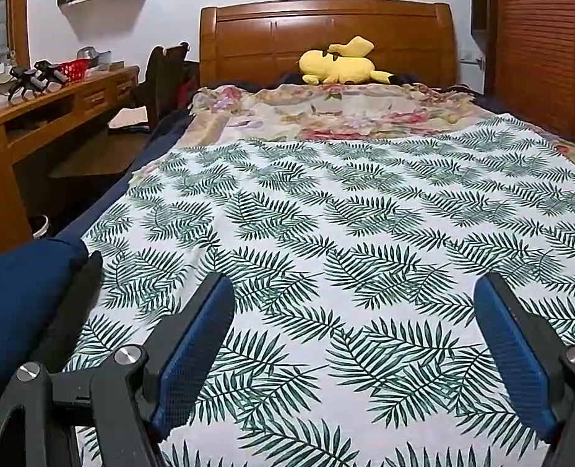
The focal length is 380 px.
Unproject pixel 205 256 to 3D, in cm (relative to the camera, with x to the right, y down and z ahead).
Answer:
(-13.6, 4.0, 62.5)

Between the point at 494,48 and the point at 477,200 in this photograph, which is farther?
the point at 494,48

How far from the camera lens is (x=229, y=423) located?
0.338 meters

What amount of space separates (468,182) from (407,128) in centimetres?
49.0

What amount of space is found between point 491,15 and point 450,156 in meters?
1.113

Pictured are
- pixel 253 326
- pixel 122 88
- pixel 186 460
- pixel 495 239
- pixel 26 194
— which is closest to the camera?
pixel 186 460

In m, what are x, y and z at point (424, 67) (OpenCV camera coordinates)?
(0.740, -0.910, 1.861)

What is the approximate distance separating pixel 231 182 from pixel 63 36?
5.835 ft

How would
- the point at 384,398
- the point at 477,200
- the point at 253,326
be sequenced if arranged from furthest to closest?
the point at 477,200
the point at 253,326
the point at 384,398

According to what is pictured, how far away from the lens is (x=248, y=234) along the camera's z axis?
690mm

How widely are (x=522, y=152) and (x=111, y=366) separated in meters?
1.080

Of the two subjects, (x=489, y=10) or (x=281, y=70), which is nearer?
(x=489, y=10)

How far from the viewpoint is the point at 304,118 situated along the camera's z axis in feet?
4.797

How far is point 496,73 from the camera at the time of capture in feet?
5.116

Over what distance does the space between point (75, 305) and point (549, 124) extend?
157.3 cm

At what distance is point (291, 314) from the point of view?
1.615 feet

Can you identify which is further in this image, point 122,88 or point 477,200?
point 122,88

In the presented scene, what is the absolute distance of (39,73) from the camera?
1.338 m

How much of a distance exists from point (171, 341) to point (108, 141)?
1697mm

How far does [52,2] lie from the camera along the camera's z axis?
157.2 cm

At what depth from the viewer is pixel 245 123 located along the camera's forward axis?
1.405m

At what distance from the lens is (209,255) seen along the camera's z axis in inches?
24.79

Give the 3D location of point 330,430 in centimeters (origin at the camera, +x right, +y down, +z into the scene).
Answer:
(3.3, 18.7, 32.8)
